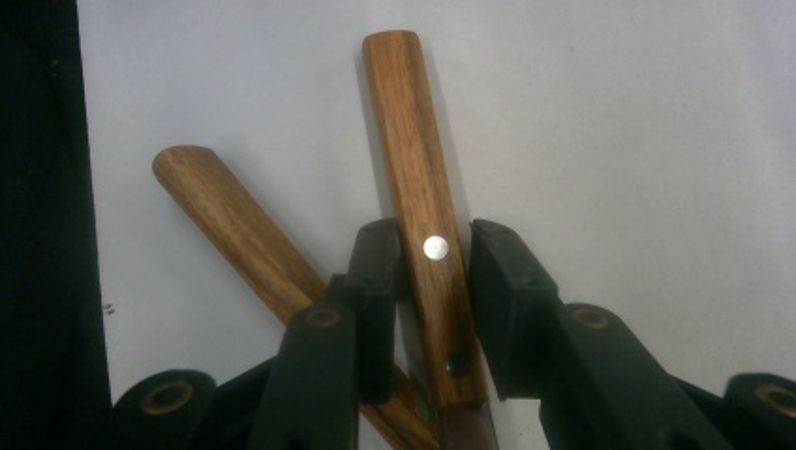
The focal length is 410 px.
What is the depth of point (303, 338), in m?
0.06
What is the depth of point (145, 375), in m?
0.11
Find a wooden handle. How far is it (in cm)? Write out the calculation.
Location: (391, 47)
Endpoints: (388, 33), (463, 404)
Apparent size = √((463 - 388)² + (404 - 33)²) = 379 px
Physical size ≈ 8.4 cm
Depth = focal length · physical size / apparent size = 410 · 8.4 / 379 = 9.1 cm
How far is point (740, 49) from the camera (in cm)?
12.2
